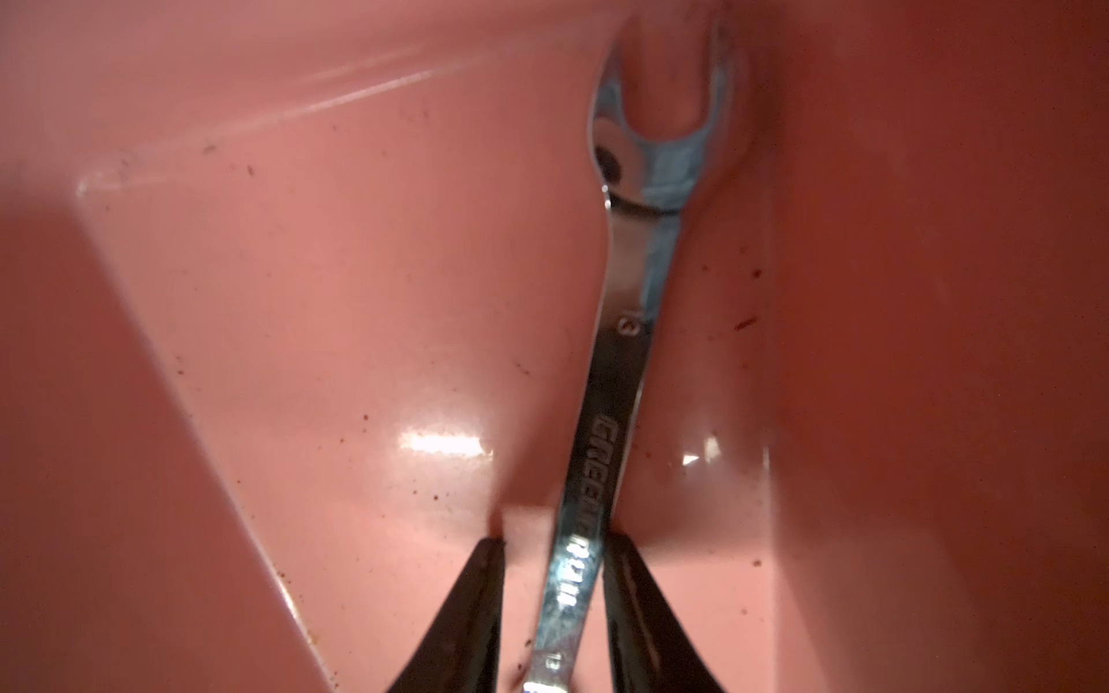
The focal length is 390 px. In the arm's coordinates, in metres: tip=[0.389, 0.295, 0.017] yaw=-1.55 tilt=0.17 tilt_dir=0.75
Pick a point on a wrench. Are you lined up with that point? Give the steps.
Wrench: pixel (648, 171)
Where the gripper would land: (550, 557)
Offset right in the image ~ 0.017 m
Offset up in the image ~ 0.083 m
Image right, in the arm's axes = (cos(yaw), sin(yaw)) = (cos(-1.55), sin(-1.55)) = (0.021, -1.000)
Image up, in the arm's axes = (-sin(yaw), cos(yaw)) = (1.000, 0.021)
Move = offset right * image right + offset up * image up = 0.017 * (0.021, -1.000) + 0.083 * (1.000, 0.021) = (0.083, -0.015) m
Goal = tip + move = (0.389, 0.295) + (0.083, -0.015) = (0.472, 0.280) m
Distance to move = sqrt(0.083**2 + (-0.015)**2) = 0.084 m
Lined up (within 0.02 m)? 0.084 >= 0.02, so no
